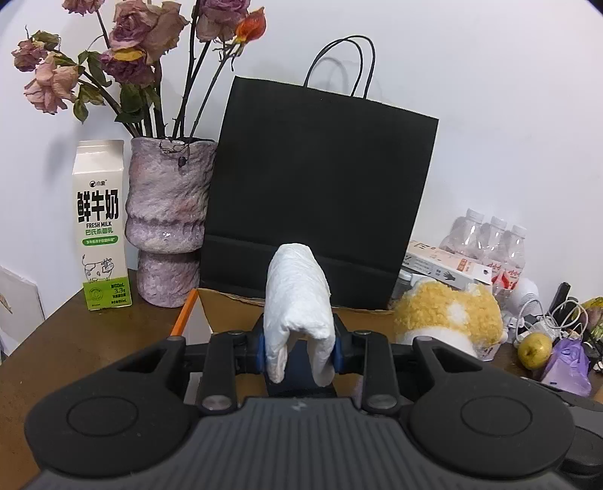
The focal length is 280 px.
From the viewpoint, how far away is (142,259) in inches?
14.19

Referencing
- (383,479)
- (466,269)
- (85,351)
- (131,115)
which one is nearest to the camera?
(383,479)

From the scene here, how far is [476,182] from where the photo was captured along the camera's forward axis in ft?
1.371

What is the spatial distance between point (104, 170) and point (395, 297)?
1.394ft

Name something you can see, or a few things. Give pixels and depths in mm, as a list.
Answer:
- brown wooden table (75, 339): 261 mm
- white milk carton (101, 226): 294 mm
- orange-rimmed cardboard box (196, 301): 309 mm
- folded white tissue wad (295, 301): 117 mm

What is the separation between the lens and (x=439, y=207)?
43.7 centimetres

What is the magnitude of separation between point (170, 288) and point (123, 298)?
77 millimetres

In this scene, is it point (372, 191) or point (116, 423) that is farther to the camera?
point (372, 191)

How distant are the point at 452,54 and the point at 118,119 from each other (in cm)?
51.8

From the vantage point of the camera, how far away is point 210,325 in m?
0.342

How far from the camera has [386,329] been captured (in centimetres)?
36.8

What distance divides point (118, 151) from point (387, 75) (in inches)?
16.01

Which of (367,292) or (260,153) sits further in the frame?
(367,292)

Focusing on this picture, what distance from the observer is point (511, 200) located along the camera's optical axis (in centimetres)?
42.4

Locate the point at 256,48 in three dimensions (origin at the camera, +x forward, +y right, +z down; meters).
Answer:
(0.351, -0.068, -0.316)

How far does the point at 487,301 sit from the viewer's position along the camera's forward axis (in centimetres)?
18.9

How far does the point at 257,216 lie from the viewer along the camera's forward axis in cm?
33.4

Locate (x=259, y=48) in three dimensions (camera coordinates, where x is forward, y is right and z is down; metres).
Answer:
(0.352, -0.064, -0.314)
